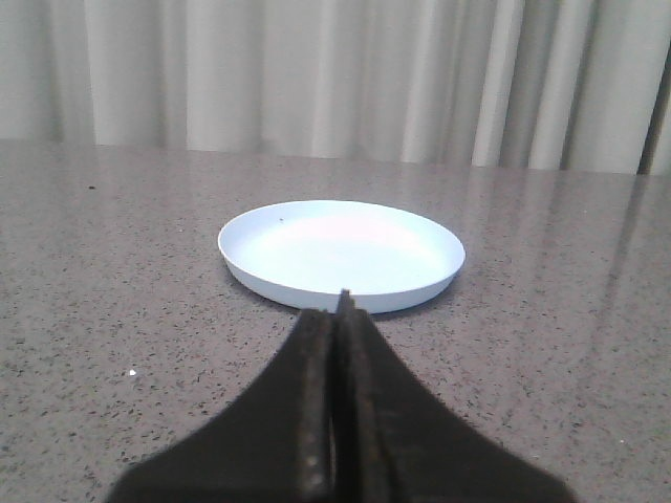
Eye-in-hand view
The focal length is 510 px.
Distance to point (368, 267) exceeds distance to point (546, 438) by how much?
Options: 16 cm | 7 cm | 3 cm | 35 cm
16 cm
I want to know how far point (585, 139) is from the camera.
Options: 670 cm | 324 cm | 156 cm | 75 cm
75 cm
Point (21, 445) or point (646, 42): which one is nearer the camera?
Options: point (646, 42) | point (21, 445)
point (21, 445)
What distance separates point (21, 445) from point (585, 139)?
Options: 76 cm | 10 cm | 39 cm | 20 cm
76 cm
